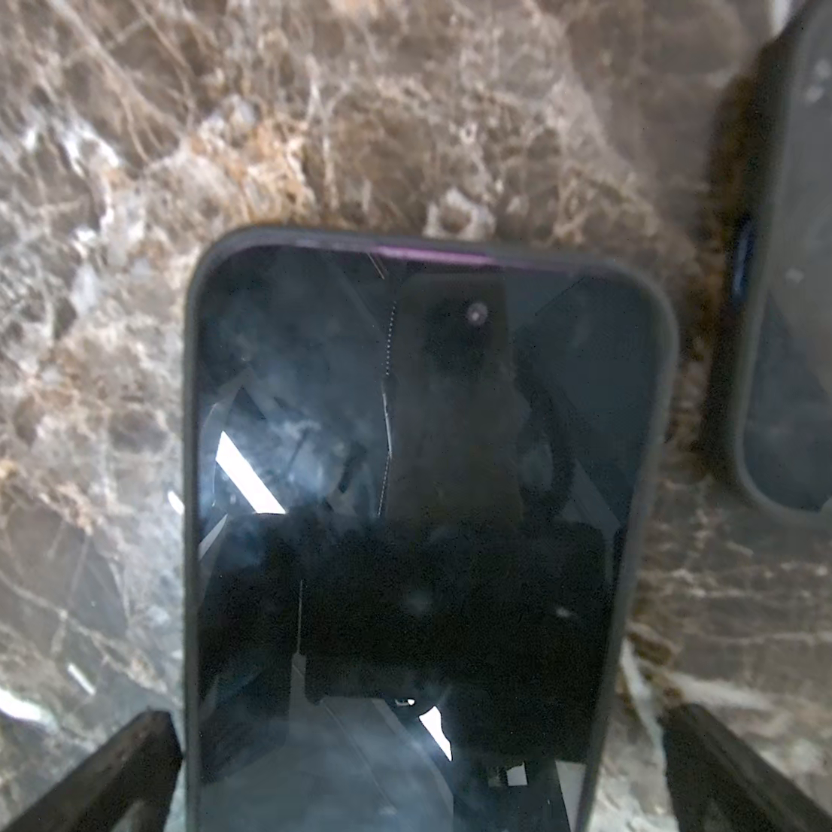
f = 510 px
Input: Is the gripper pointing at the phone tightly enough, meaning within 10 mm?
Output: nope
